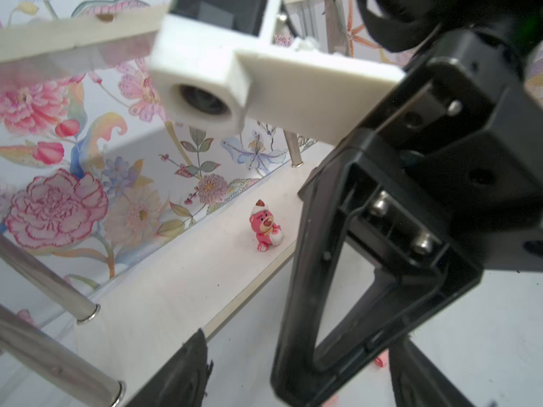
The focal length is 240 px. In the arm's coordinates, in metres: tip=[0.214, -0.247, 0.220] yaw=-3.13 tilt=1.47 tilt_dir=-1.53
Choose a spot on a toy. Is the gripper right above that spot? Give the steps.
Toy: pixel (269, 233)
Where the gripper would land: (296, 348)
Gap right in the image ≈ -0.067 m
Gap up in the image ≈ 0.236 m
Image right, in the arm's axes = (cos(yaw), sin(yaw)) = (cos(-3.13), sin(-3.13)) = (-1.000, -0.012)
Image up, in the arm's axes = (-sin(yaw), cos(yaw)) = (0.012, -1.000)
Move = gap right × image right + gap up × image up = -0.067 × (-1.000, -0.012) + 0.236 × (0.012, -1.000) = (0.070, -0.235) m
Target = tip + move = (0.214, -0.247) + (0.070, -0.235) = (0.284, -0.482) m
Distance to move = √(0.070² + (-0.235)²) = 0.245 m
Lined up (within 0.02 m)? 0.245 ≥ 0.02, so no
